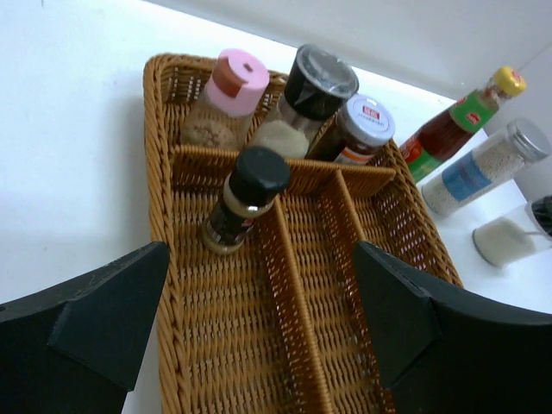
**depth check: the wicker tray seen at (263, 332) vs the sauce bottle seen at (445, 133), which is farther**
the sauce bottle

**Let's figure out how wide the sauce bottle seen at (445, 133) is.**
about 40 millimeters

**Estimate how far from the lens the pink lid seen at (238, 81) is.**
about 270 millimeters

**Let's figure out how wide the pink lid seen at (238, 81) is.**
about 45 millimeters

